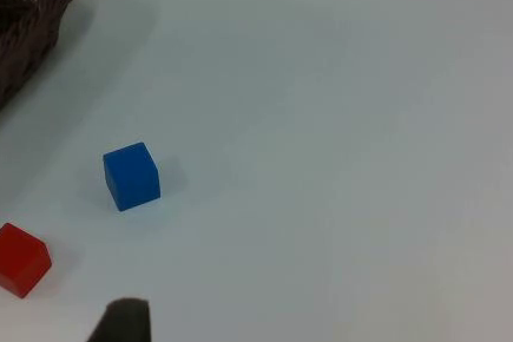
Query: distance from the basket at [6, 67] to the small red cube at [14, 258]? [cm] Return JSON.
Result: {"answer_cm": 13.5}
Query: depth from camera for the small blue cube at [131, 177]
[cm] Return JSON.
Result: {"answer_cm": 45.5}
Query: To grasp the small blue cube at [131, 177], what opening width is needed? [cm] Return JSON.
Result: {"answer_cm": 3.4}
Query: How far back from the lens is the basket? [cm] Return JSON.
Result: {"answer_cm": 48.3}
